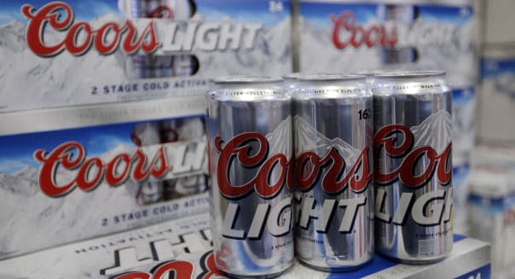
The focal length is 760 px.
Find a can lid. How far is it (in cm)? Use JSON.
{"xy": [330, 77], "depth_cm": 59.5}
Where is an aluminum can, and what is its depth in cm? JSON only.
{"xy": [333, 171], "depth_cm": 59.8}
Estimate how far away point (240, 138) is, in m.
0.59
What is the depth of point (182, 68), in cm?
77.2
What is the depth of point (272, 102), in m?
0.58
